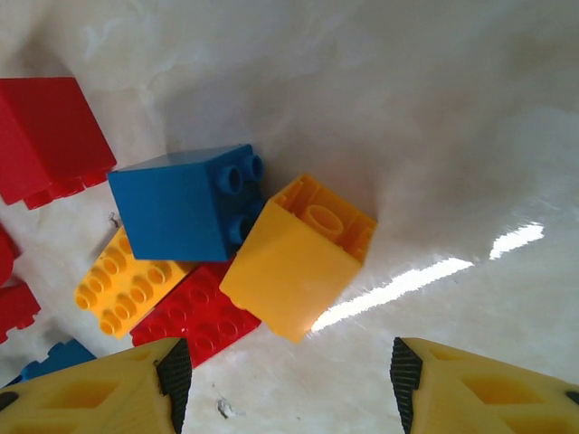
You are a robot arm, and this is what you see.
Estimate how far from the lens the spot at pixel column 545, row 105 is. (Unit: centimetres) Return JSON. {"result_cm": 9.5}
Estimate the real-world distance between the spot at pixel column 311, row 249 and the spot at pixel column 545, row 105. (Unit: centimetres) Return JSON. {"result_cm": 7.4}
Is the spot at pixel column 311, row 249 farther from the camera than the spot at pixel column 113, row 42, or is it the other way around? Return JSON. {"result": "spot at pixel column 113, row 42"}
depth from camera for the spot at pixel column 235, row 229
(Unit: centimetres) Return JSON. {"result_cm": 11.0}
